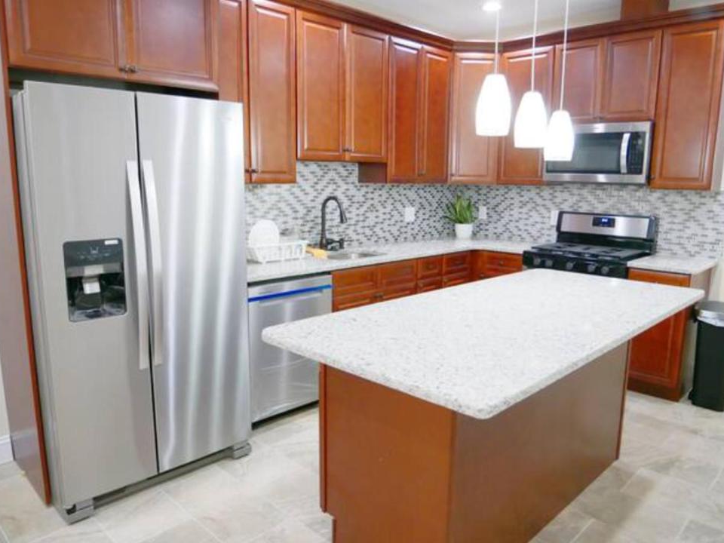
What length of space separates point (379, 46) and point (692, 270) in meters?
2.53

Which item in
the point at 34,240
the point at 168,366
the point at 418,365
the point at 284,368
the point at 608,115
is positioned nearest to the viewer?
the point at 418,365

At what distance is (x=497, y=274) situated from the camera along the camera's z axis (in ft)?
14.2

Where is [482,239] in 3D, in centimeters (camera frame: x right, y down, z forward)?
(110, -29, 493)

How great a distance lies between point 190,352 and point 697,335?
3.13 m

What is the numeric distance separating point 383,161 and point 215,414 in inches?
86.2

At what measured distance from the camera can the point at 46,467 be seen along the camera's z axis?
232 centimetres

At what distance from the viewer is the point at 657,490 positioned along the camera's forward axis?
2521 millimetres

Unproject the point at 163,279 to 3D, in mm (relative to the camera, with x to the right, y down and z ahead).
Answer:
(-868, 35, 2367)

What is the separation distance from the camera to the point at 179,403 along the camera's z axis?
2.52 meters

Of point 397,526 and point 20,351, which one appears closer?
point 397,526

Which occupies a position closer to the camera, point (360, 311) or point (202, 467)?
point (360, 311)

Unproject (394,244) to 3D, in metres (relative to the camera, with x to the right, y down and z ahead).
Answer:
(0.27, -0.22, 4.44)

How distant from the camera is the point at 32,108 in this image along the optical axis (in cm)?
198

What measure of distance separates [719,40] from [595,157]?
987mm

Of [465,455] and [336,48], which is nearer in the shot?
[465,455]

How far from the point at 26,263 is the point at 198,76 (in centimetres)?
114

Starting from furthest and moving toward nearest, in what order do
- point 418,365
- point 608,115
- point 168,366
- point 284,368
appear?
point 608,115 > point 284,368 > point 168,366 > point 418,365

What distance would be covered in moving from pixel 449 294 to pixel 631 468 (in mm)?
1343

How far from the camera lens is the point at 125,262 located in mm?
2257

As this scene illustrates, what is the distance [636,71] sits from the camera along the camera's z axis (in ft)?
12.1

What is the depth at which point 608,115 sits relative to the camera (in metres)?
3.84

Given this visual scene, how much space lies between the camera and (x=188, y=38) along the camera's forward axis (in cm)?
253
